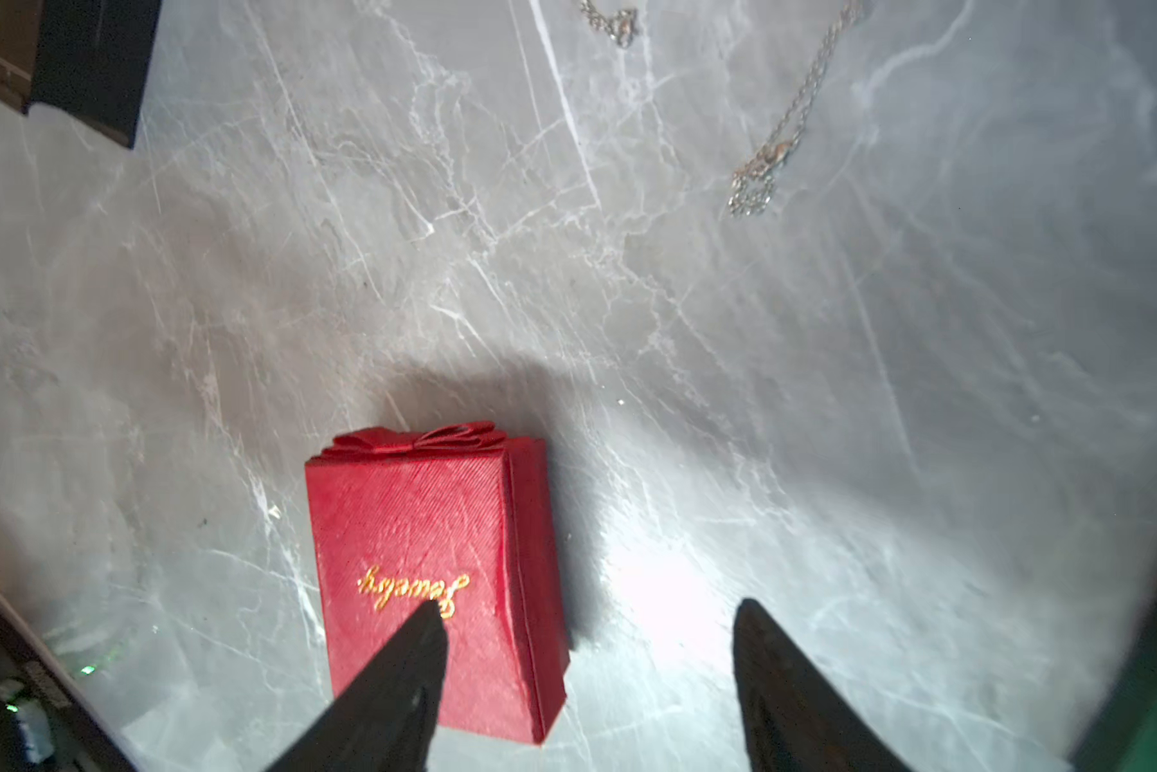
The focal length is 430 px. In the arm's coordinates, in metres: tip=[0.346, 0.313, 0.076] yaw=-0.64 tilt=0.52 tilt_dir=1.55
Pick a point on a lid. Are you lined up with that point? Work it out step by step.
Lid: at (439, 569)
Where the gripper would land: (645, 522)
Gap right in the image ≈ -0.060 m
Gap up in the image ≈ -0.010 m
Image right, in the arm's axes = (cos(yaw), sin(yaw)) = (cos(-0.64), sin(-0.64)) = (0.802, -0.597)
Image up, in the arm's axes = (-sin(yaw), cos(yaw)) = (0.597, 0.802)
Move = gap right * image right + gap up * image up = -0.060 * (0.802, -0.597) + (-0.010) * (0.597, 0.802) = (-0.054, 0.028) m
New position = tip + move = (0.346, 0.313) + (-0.054, 0.028) = (0.292, 0.341) m
Length of the move = sqrt((-0.054)^2 + 0.028^2) = 0.061 m
Lined up (within 0.02 m)? 0.061 >= 0.02, so no
